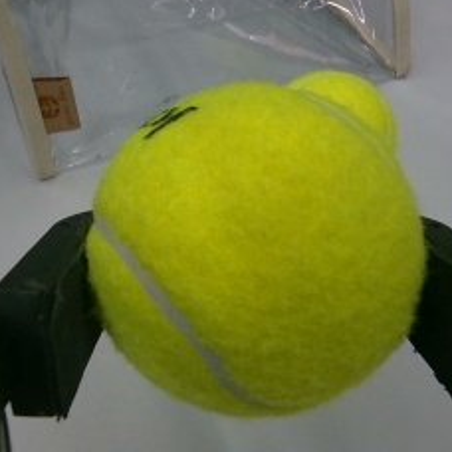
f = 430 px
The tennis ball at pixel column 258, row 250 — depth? about 6.4 cm
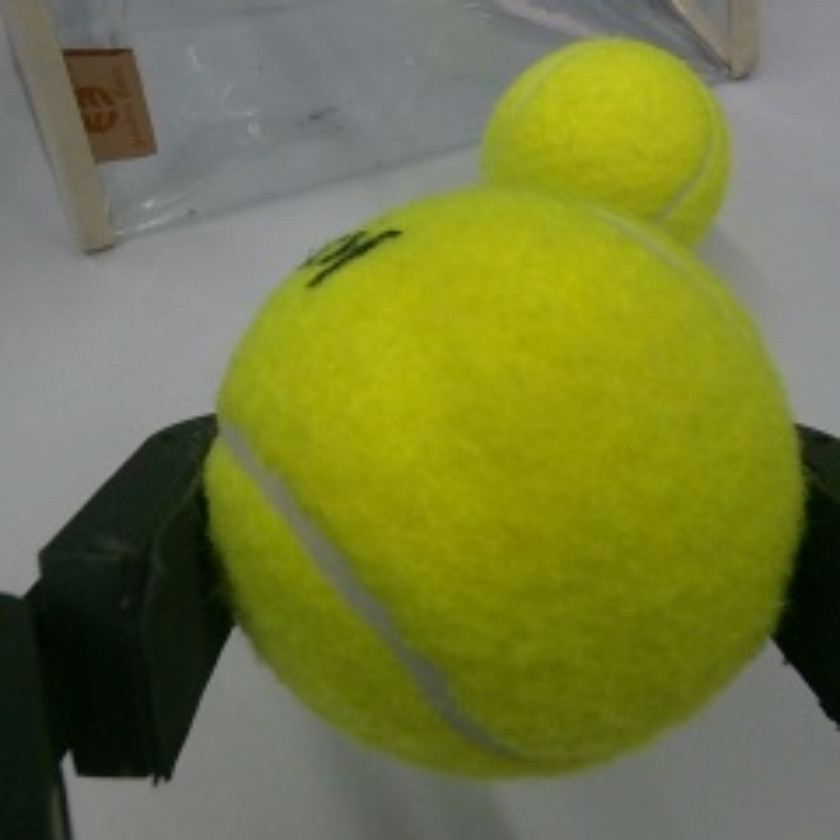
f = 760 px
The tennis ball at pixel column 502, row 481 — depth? about 6.4 cm
